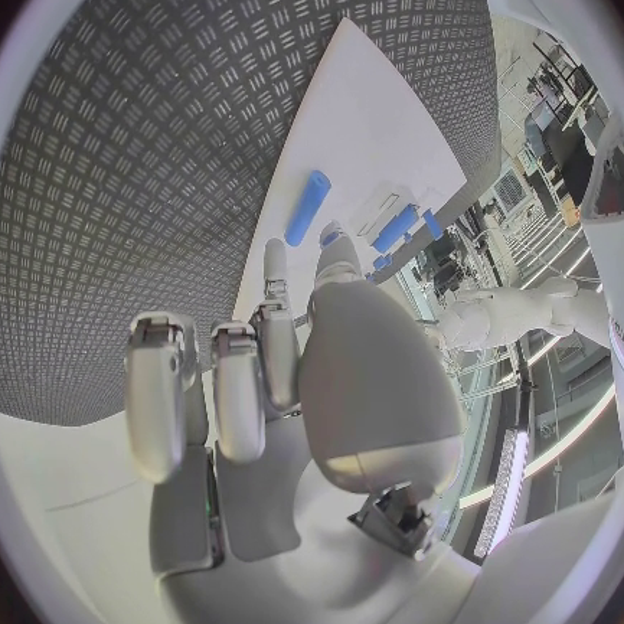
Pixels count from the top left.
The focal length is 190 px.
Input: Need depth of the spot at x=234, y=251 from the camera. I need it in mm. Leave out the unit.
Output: 146
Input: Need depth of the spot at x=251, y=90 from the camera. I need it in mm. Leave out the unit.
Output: 59
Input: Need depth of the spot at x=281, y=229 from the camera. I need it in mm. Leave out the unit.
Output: 146
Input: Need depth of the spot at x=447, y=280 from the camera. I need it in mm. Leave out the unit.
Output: 1561
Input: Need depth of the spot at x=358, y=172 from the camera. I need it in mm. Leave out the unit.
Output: 134
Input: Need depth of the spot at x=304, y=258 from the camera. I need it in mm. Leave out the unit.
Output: 208
